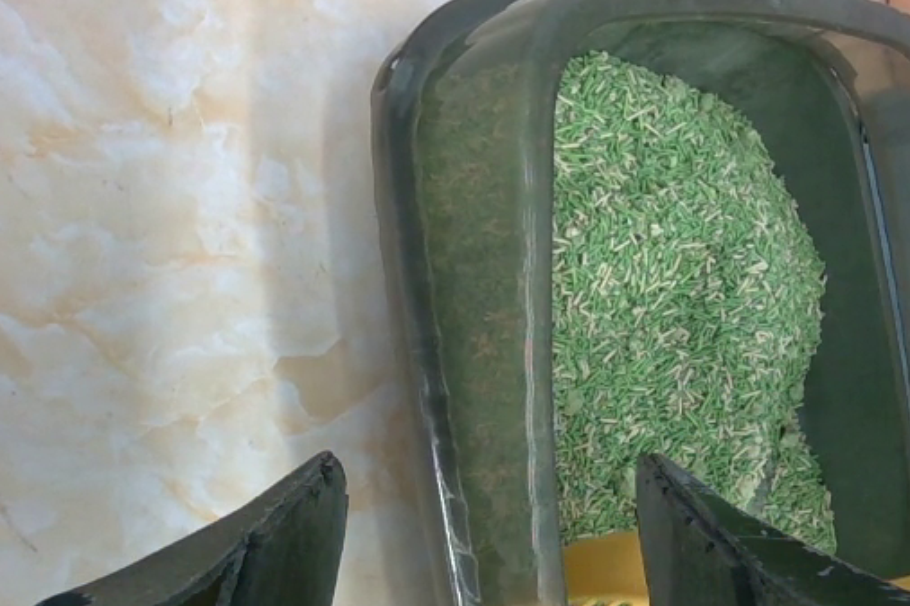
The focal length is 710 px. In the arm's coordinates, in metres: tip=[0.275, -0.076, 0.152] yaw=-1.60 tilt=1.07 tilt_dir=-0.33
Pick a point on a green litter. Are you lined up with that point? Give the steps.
Green litter: at (687, 265)
Where the gripper would land if it went straight down: (329, 472)
Gap right in the picture ≈ 0.151 m
Gap up in the picture ≈ 0.091 m
Picture right, in the arm's axes = (cos(yaw), sin(yaw)) = (cos(-1.60), sin(-1.60)) = (-0.029, -1.000)
Picture up, in the arm's axes = (-sin(yaw), cos(yaw)) = (1.000, -0.029)
Move = gap right * picture right + gap up * picture up = 0.151 * (-0.029, -1.000) + 0.091 * (1.000, -0.029) = (0.087, -0.154) m
Target = tip + move = (0.275, -0.076) + (0.087, -0.154) = (0.362, -0.230) m
Length of the move = sqrt(0.087^2 + (-0.154)^2) = 0.177 m
Lined up (within 0.02 m)? 0.177 >= 0.02, so no
